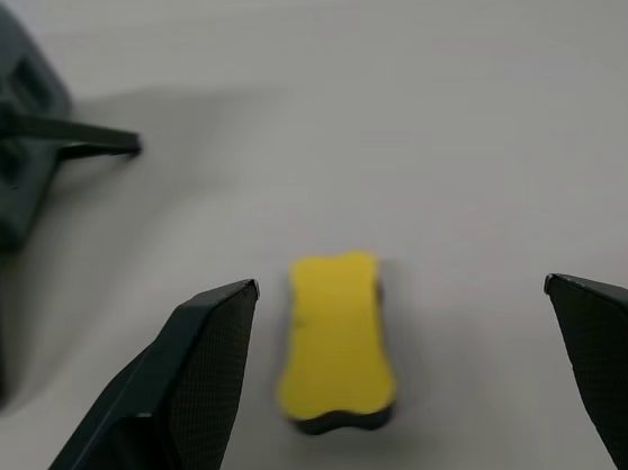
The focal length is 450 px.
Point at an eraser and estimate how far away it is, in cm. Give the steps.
Location: (335, 340)
Edges: (325, 258), (340, 427)
Size in the image = sqrt((340 - 325)^2 + (427 - 258)^2) = 170 px
Actual size: about 5.9 cm
Distance from the camera = focal length * actual size / size in the image = 450 * 5.9 / 170 = 15.6 cm
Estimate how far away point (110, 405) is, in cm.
5.9
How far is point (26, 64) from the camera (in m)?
0.194
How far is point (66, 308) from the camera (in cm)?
17.7
